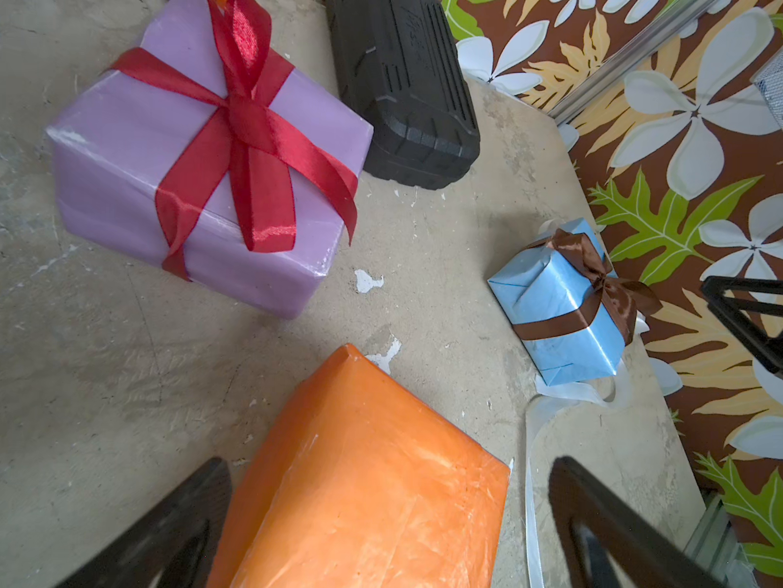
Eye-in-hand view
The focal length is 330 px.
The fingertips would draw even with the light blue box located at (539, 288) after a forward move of 23 cm.
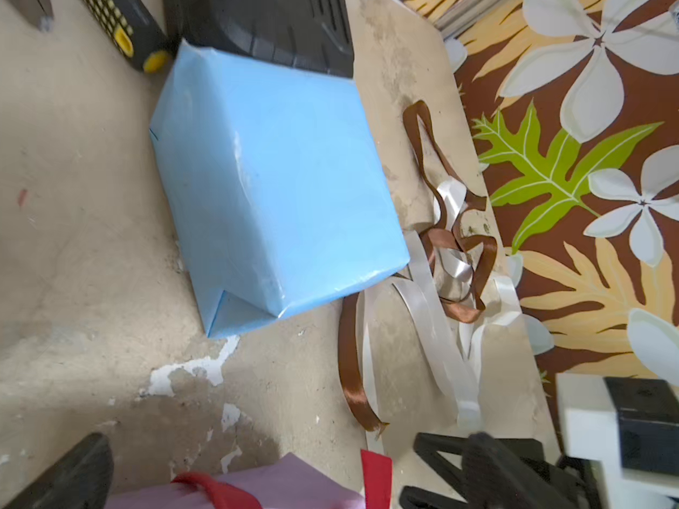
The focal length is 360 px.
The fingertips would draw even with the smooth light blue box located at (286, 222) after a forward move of 11 cm.
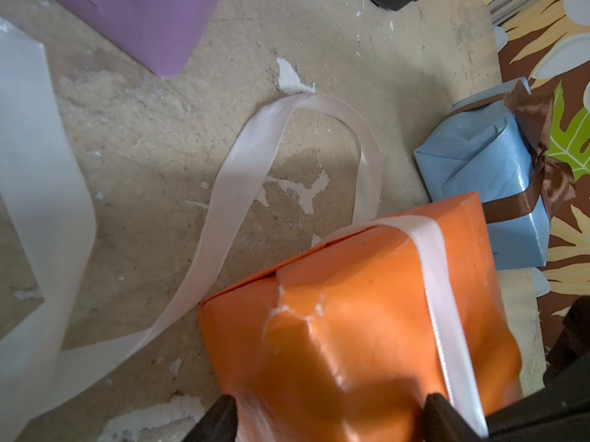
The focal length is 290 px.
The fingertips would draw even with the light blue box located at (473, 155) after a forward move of 18 cm.
